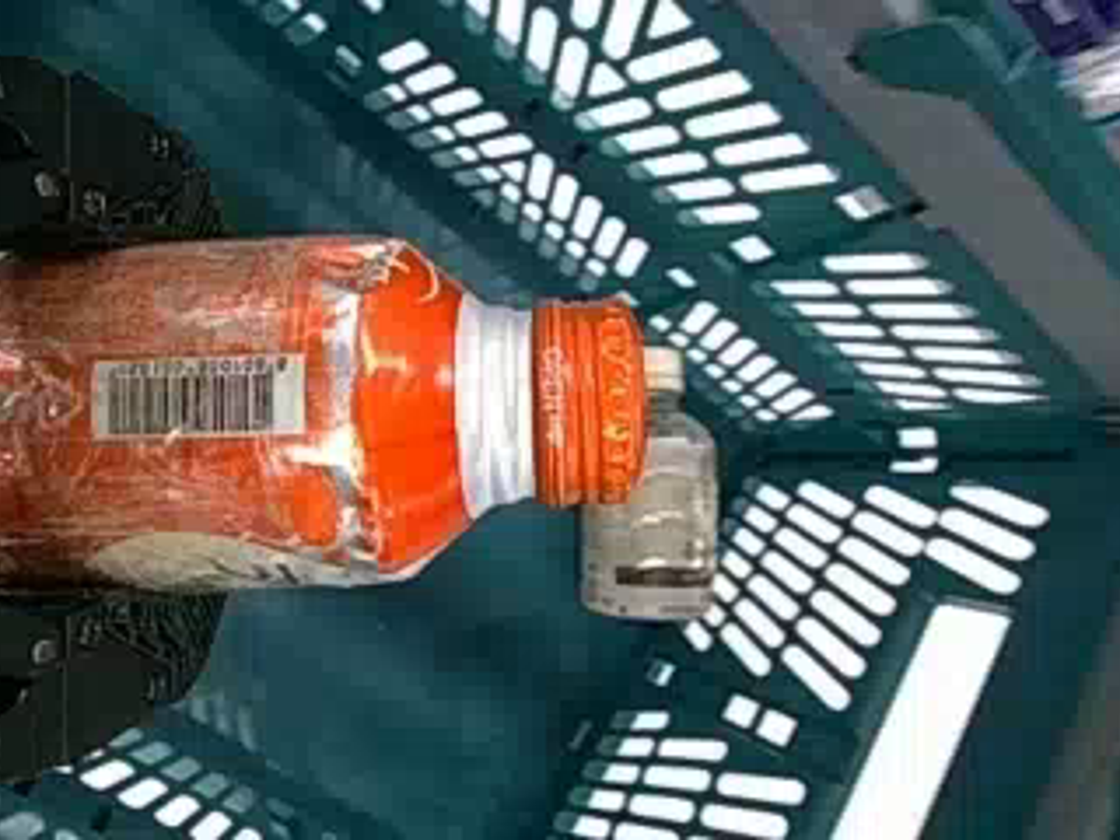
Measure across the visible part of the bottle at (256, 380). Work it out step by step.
Actual size ≈ 6.5 cm
Edge pixels: (252, 244), (264, 587)
Size in pixels = √((264 − 252)² + (587 − 244)²) = 343 px
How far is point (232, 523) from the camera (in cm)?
13.2
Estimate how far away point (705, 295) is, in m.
0.331
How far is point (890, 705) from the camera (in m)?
0.265
